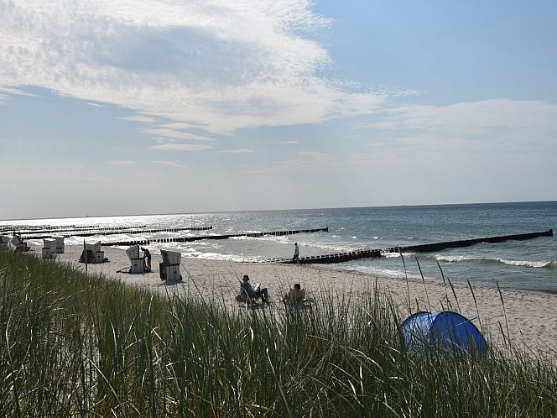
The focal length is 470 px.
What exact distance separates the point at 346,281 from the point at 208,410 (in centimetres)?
1477

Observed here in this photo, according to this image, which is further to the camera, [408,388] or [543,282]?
[543,282]

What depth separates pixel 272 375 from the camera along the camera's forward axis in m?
2.31

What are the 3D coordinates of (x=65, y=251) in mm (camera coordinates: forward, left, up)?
(29638, 13471, -2693)

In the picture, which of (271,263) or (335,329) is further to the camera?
(271,263)

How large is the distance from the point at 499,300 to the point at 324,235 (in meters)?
41.6

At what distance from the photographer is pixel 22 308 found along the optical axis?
3.01 m

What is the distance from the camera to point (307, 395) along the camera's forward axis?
230cm

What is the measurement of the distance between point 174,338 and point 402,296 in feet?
37.3

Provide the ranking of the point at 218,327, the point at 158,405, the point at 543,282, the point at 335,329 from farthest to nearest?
the point at 543,282
the point at 335,329
the point at 218,327
the point at 158,405

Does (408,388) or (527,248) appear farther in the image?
(527,248)

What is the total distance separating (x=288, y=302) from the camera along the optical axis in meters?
3.36

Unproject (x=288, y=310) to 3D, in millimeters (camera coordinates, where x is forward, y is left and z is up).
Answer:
(3291, -73, -712)

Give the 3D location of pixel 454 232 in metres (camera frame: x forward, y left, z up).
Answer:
(47.86, -17.70, -2.42)

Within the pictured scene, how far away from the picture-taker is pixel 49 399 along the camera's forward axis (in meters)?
2.19

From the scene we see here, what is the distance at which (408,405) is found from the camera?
79.5 inches

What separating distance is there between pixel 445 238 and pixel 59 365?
4130cm

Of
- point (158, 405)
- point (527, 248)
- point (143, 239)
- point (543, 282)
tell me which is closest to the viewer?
point (158, 405)

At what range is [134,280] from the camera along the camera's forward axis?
15.1 meters

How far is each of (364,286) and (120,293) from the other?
10737mm

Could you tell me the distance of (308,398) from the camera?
2.33m

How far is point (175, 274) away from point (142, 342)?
12461 mm

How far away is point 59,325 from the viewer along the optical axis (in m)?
3.45
